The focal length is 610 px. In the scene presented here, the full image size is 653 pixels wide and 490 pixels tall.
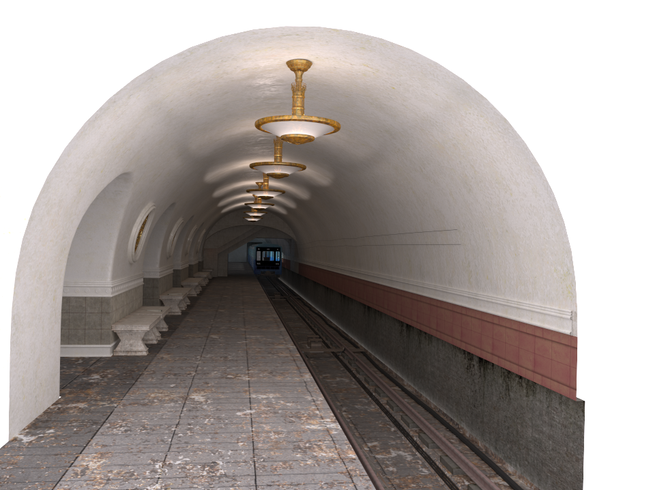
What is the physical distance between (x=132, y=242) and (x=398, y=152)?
505 centimetres

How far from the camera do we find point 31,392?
20.1 feet

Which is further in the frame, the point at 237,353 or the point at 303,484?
the point at 237,353

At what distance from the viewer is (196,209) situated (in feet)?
64.9

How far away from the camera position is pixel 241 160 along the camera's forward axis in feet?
47.8

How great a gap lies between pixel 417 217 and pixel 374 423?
3.75 metres

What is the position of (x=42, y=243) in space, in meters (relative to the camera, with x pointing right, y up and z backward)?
(-2.90, 0.02, -6.15)

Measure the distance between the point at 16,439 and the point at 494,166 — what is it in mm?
5829

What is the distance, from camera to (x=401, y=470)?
816 centimetres

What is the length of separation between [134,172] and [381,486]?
5.42m

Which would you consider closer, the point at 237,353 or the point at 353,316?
the point at 237,353

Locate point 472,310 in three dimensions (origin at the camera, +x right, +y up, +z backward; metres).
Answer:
(2.21, -1.00, -9.18)

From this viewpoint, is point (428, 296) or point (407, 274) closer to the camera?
point (428, 296)

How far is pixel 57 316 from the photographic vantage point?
6.99 meters

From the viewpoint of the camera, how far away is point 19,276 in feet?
18.5

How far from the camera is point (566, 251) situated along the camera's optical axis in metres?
6.43

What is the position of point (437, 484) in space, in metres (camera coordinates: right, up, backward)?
(1.41, -3.06, -7.69)

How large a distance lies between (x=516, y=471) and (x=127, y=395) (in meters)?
4.98

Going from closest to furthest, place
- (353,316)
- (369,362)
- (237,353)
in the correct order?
(237,353) < (369,362) < (353,316)

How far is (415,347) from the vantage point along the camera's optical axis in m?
12.4

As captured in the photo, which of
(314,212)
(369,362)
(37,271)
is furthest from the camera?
(314,212)

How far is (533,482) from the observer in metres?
7.41

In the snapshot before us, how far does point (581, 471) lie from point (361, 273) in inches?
442
